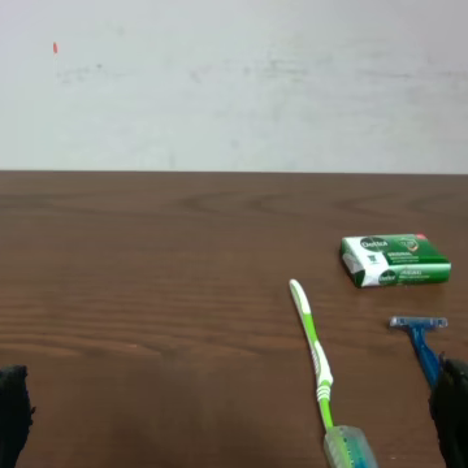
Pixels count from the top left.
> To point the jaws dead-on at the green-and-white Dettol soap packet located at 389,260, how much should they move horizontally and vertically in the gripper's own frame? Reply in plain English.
The gripper should go 6.0 in right and 4.6 in down.
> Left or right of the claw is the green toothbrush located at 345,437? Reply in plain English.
The answer is right.
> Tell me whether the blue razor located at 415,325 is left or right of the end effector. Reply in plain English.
Right, judging by the image.
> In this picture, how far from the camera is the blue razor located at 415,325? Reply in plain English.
13.3 in from the camera.
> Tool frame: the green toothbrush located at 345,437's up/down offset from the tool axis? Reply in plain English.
Nudge it 5.8 in down.
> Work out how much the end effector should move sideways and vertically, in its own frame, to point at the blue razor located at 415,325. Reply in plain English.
The sideways and vertical offset from the gripper's axis to the blue razor located at 415,325 is 6.1 in right and 5.6 in down.
